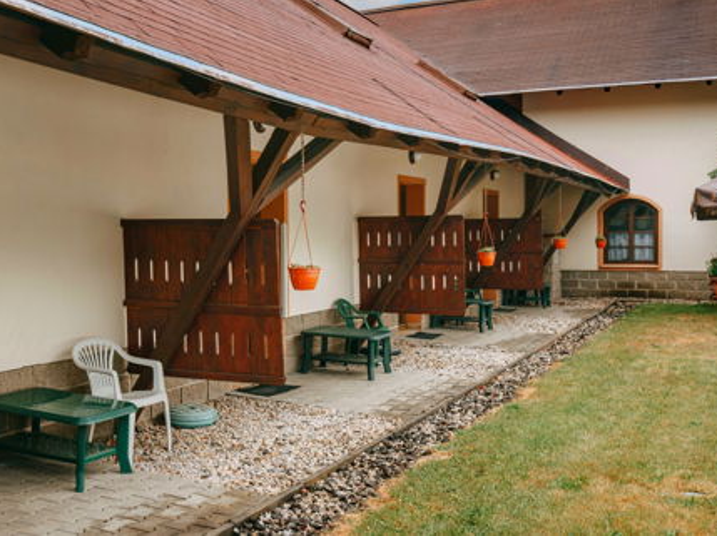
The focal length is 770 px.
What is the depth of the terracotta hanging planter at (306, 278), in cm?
582.0
